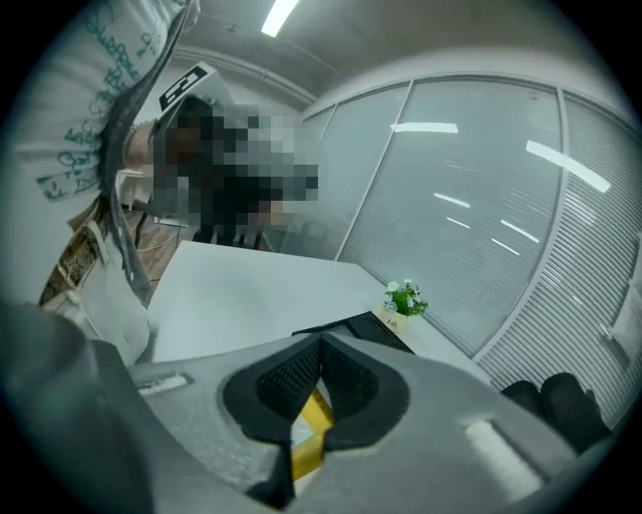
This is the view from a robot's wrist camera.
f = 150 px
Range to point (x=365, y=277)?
90.0 cm
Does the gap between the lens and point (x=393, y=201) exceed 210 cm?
no
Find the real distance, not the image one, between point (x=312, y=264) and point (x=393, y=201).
69.2 cm
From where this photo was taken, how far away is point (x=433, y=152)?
69.8 cm
